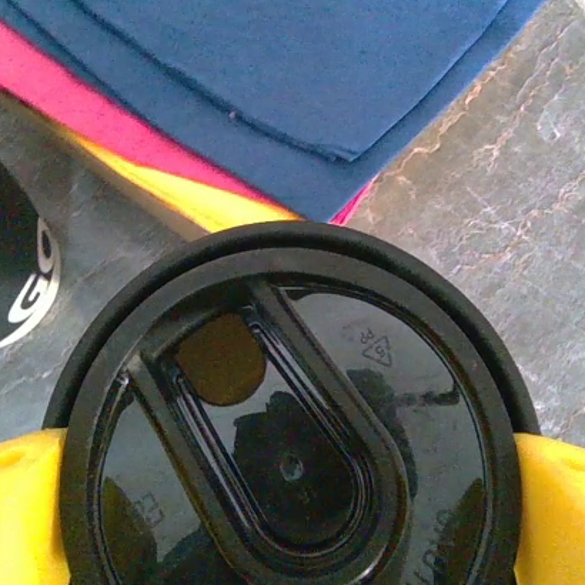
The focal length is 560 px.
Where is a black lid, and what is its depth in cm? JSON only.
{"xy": [286, 411], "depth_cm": 9.0}
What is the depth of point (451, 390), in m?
0.088
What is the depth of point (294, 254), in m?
0.094
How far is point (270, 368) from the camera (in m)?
0.092
